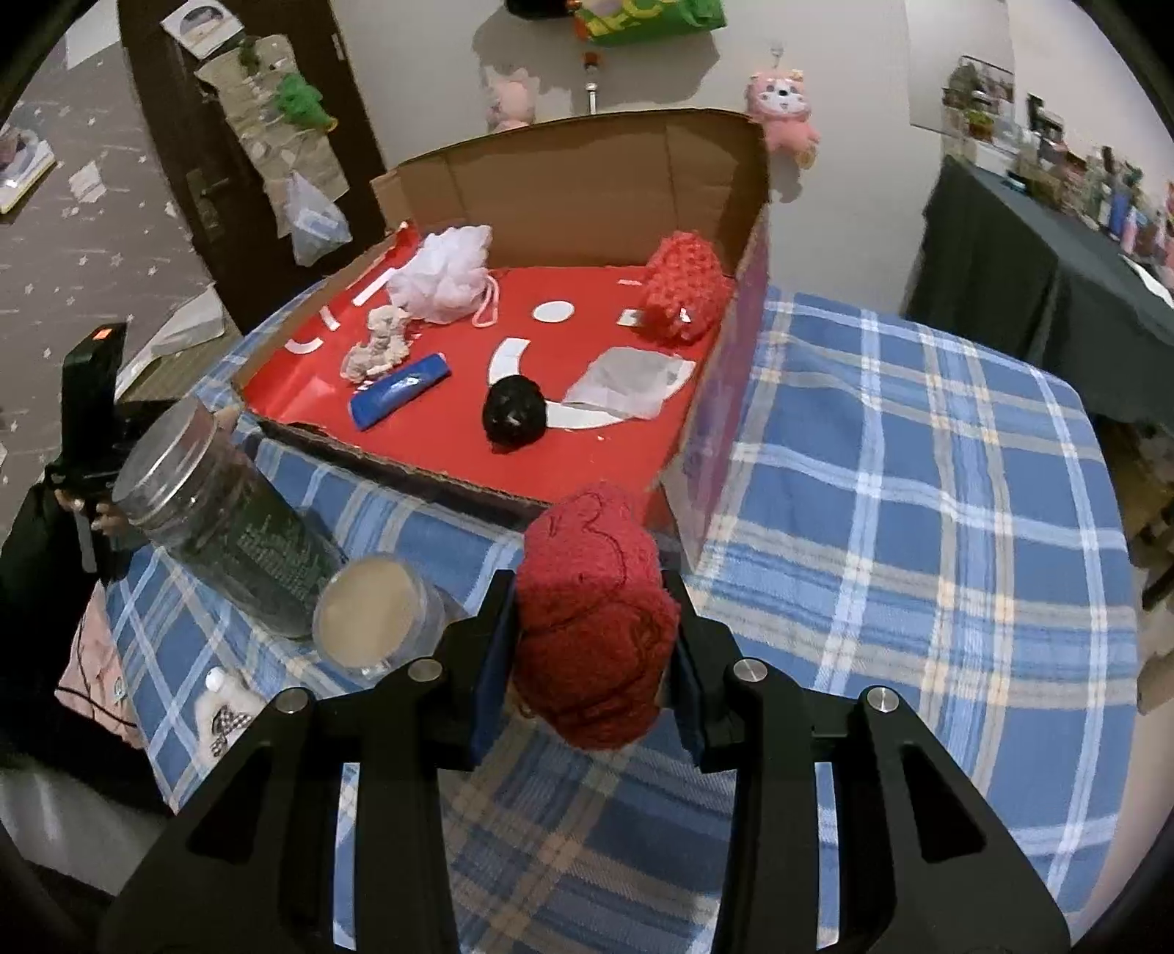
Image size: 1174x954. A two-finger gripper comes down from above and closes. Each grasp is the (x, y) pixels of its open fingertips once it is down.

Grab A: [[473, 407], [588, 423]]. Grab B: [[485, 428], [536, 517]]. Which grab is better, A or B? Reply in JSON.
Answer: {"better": "A", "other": "slips"}

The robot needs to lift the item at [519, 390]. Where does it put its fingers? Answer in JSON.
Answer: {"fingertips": [[470, 445], [567, 406]]}

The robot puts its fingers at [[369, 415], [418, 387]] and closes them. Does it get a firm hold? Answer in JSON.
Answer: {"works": false, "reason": "too_narrow"}

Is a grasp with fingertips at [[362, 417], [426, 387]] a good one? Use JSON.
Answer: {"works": false, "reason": "too_narrow"}

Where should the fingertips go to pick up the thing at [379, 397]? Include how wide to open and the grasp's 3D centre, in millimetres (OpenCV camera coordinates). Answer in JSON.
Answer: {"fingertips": [[349, 426], [457, 366]], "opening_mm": 89, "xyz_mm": [-126, -50, 297]}

